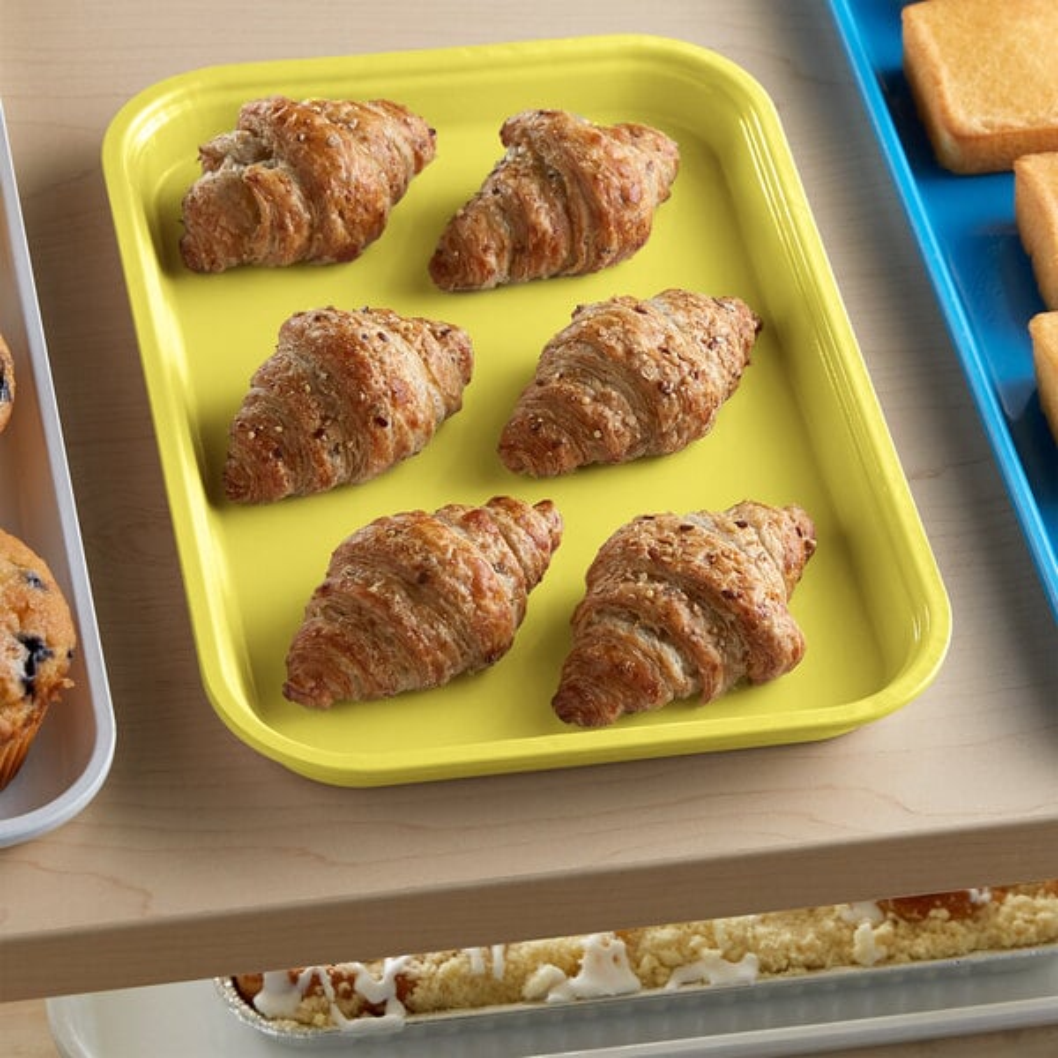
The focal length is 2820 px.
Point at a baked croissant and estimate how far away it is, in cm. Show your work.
Location: (420, 598)
Edges: (283, 690), (558, 514)
Size in the image = √((558 − 283)² + (690 − 514)²) = 326 px
Physical size ≈ 11.5 cm
Depth = focal length × physical size ÷ size in the image = 2820 × 11.5 ÷ 326 = 99.5 cm
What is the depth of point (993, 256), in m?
1.14
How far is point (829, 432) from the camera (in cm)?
107.0
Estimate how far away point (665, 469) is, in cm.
106.8
